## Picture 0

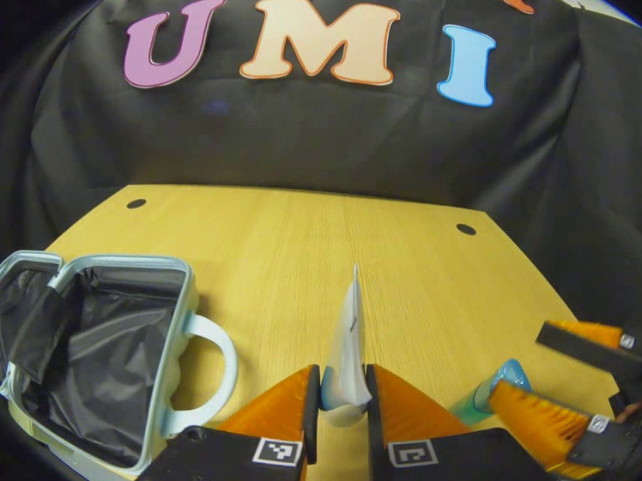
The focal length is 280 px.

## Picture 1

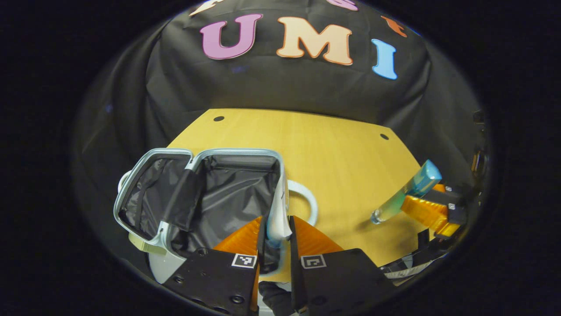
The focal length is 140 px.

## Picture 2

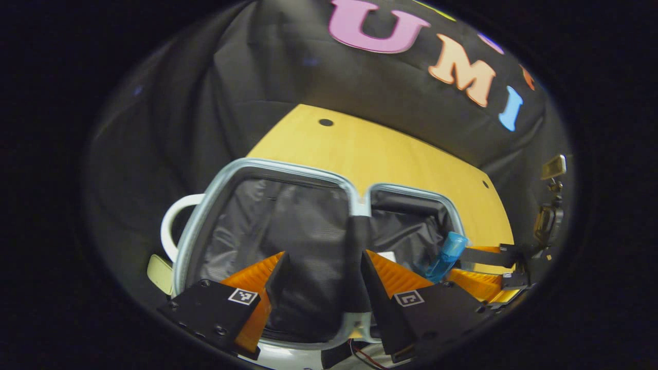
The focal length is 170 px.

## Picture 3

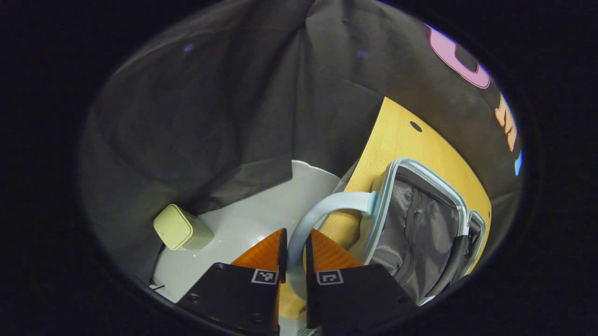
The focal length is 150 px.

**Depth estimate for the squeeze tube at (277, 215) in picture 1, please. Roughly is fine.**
12 cm

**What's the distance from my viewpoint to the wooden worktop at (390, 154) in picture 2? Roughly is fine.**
49 cm

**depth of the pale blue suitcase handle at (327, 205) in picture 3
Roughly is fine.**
13 cm

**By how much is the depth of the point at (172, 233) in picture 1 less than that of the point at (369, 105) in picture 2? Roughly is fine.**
36 cm

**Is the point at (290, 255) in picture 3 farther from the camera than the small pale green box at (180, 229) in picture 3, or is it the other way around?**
the small pale green box at (180, 229) in picture 3

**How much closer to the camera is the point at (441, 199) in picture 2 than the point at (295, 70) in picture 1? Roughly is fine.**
21 cm

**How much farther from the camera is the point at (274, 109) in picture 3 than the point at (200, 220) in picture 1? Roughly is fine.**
32 cm

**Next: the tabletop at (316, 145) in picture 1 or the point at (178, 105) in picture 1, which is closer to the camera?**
the tabletop at (316, 145) in picture 1

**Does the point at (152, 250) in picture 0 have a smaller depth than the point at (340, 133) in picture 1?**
yes

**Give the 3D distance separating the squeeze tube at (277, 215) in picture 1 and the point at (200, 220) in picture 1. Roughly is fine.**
25 cm

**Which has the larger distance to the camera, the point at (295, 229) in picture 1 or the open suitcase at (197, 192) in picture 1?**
the open suitcase at (197, 192) in picture 1

